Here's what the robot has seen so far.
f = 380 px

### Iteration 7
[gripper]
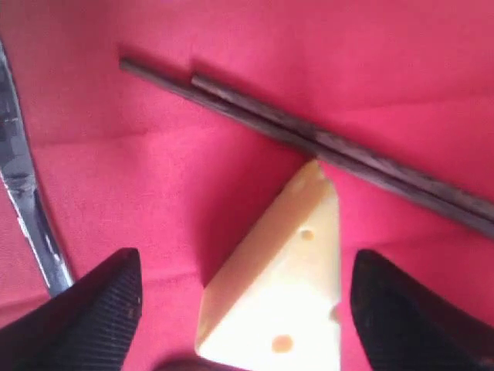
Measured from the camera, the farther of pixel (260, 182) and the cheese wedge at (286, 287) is pixel (260, 182).
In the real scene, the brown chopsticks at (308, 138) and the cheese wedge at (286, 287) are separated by 5.2 cm, point to point.
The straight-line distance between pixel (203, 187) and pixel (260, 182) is 2.1 cm.

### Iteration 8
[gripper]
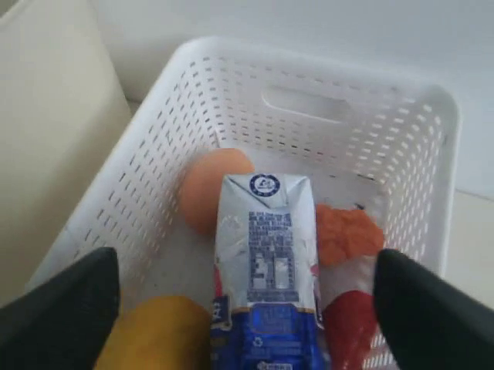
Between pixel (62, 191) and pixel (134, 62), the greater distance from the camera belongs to pixel (134, 62).
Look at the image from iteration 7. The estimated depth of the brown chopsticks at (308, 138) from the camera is 13.7 cm.
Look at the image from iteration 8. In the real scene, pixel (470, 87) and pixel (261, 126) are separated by 11.8 cm, point to point.
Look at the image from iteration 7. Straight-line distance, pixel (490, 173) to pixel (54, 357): 15.1 cm.
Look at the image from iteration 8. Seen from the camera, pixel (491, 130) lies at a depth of 19.5 cm.
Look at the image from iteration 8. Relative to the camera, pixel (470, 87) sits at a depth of 17.9 cm.
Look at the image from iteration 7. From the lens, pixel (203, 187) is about 14.1 cm away.
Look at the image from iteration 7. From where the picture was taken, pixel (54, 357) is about 6.8 cm away.
